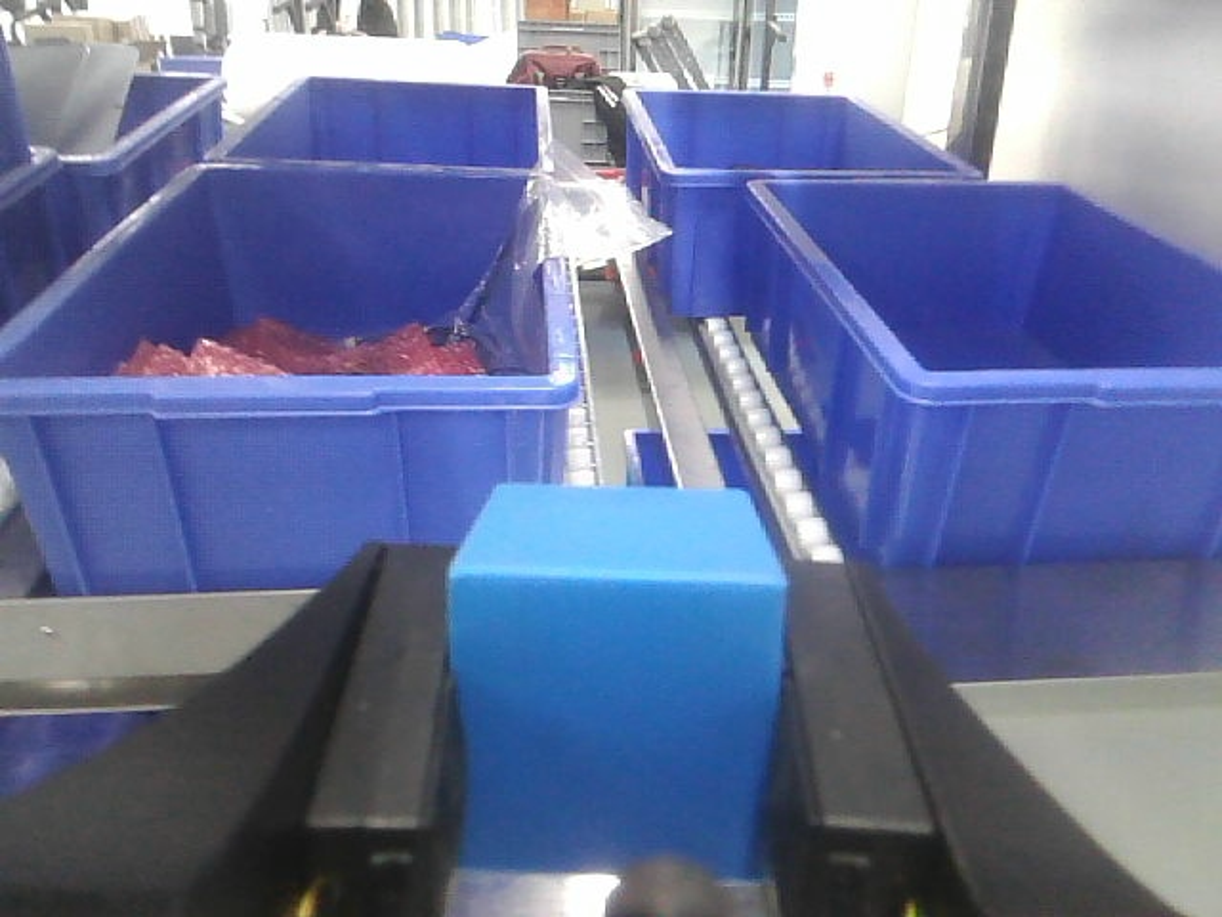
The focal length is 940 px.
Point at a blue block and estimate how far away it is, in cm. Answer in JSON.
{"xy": [617, 612], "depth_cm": 9.1}
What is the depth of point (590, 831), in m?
0.10
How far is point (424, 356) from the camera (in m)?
0.75
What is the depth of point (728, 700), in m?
0.10
